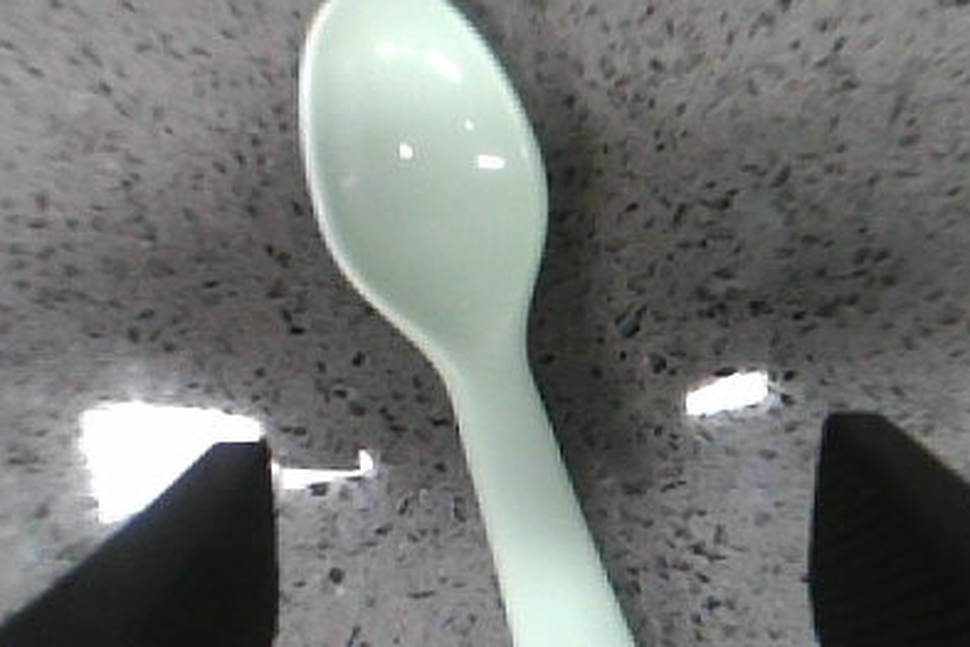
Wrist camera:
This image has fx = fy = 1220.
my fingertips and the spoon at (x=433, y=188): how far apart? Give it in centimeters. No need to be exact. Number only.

7

